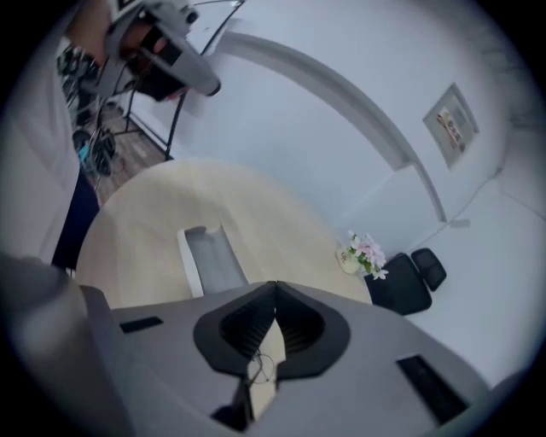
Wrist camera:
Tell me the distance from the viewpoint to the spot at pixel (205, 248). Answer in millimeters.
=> 239 mm
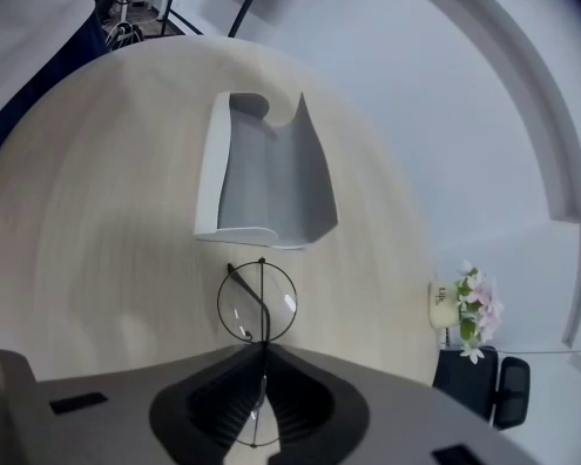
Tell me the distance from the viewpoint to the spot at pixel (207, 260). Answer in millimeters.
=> 114 mm
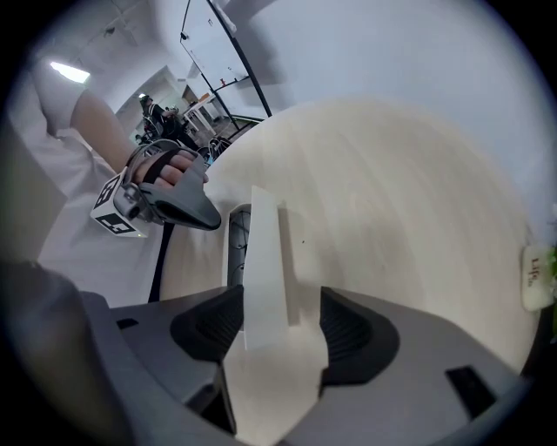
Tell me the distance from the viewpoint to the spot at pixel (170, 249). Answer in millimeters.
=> 243 mm
